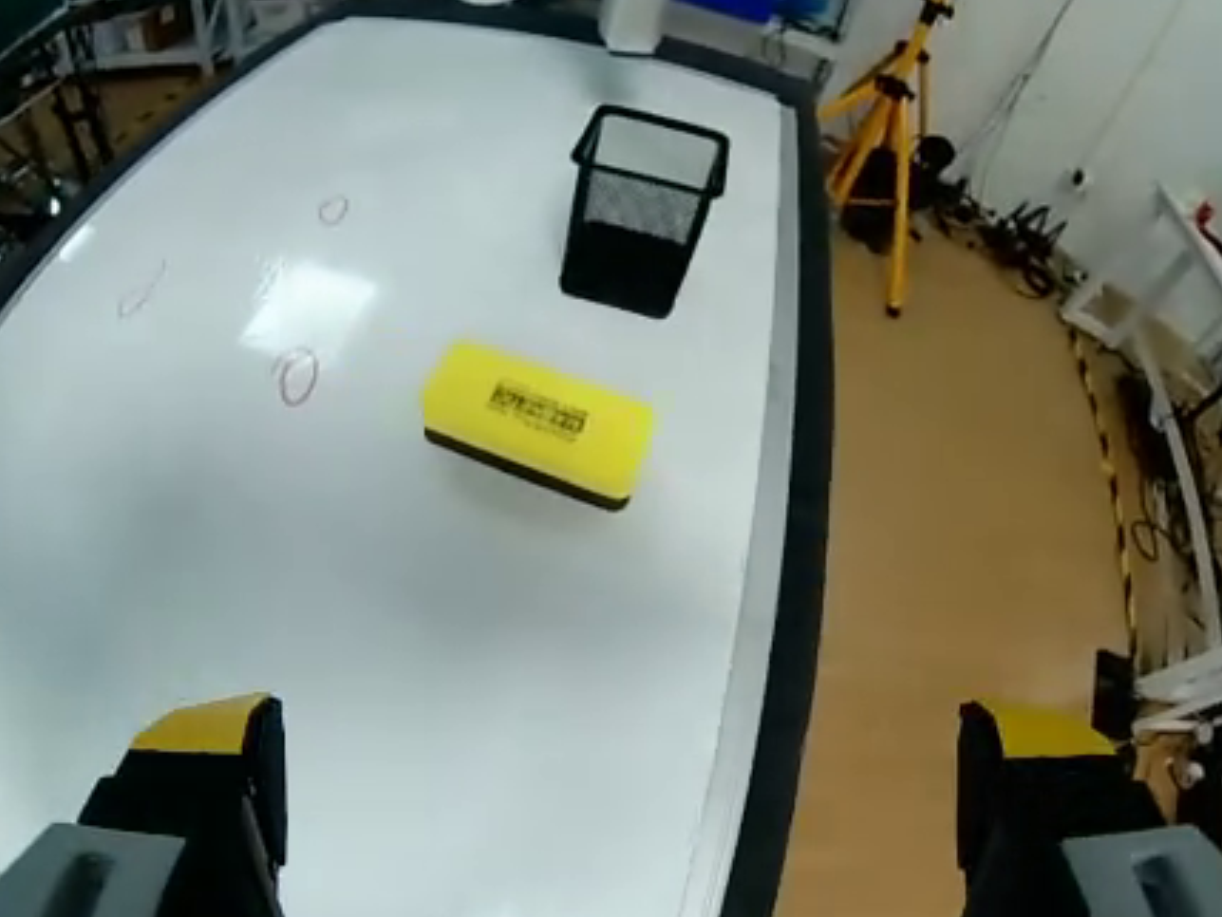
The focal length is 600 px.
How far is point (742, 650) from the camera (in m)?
0.264
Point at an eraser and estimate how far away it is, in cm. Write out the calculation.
Position in the image: (531, 420)
Endpoints: (425, 381), (642, 460)
Apparent size = sqrt((642 - 425)^2 + (460 - 381)^2) = 231 px
Actual size ≈ 11.0 cm
Distance = focal length * actual size / apparent size = 600 * 11.0 / 231 = 28.6 cm
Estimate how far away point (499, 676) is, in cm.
23.9
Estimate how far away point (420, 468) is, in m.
0.282
